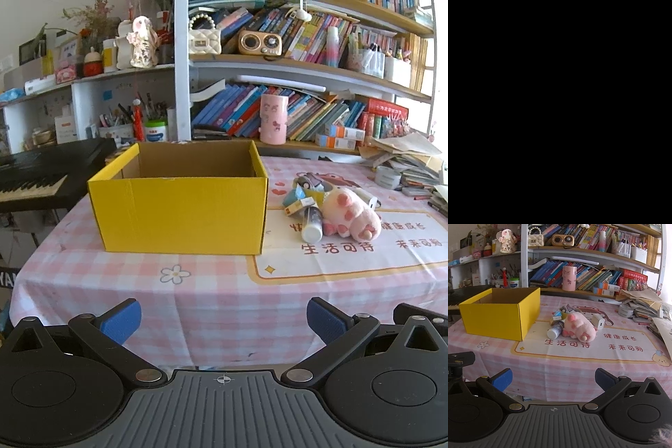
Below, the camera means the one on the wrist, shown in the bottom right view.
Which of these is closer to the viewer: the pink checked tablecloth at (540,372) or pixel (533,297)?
pink checked tablecloth at (540,372)
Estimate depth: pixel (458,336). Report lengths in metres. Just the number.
0.36
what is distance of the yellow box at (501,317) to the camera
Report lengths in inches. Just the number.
13
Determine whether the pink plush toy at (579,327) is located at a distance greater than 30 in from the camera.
no
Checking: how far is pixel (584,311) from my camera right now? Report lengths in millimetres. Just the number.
603
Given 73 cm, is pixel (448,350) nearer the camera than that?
yes
